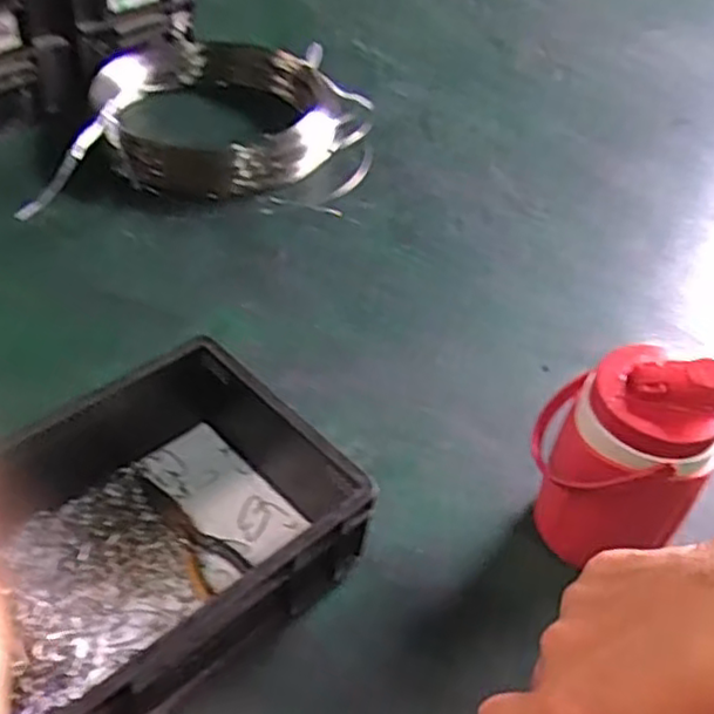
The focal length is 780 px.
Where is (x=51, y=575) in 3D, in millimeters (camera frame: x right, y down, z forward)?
(-269, 191, 680)

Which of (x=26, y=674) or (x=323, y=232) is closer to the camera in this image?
(x=26, y=674)

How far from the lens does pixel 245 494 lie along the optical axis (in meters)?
0.757

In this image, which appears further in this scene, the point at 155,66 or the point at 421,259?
the point at 155,66

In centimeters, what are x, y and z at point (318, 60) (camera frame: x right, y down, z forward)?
(-6.5, -49.9, 131.3)

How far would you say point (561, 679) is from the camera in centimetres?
25.4

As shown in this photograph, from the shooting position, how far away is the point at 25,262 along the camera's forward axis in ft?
3.310

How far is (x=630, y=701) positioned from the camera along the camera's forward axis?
9.07 inches

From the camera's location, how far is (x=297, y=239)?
1.091 m

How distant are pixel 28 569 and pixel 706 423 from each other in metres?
0.577

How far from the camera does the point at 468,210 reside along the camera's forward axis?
1168mm

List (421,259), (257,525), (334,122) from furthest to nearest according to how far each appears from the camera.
(334,122), (421,259), (257,525)

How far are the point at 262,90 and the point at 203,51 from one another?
12.3cm

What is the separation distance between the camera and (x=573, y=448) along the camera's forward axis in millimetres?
681

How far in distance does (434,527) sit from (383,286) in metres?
0.370

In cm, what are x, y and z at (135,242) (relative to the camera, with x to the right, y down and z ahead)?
(-30.1, -15.6, 105.6)

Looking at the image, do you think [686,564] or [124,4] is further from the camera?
[124,4]

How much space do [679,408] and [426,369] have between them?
14.03 inches

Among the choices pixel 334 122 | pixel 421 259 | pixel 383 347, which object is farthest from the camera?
pixel 334 122

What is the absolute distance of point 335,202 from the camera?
1159 millimetres

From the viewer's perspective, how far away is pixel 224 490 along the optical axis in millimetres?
761

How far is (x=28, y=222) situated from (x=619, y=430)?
0.831m

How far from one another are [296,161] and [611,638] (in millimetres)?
1026
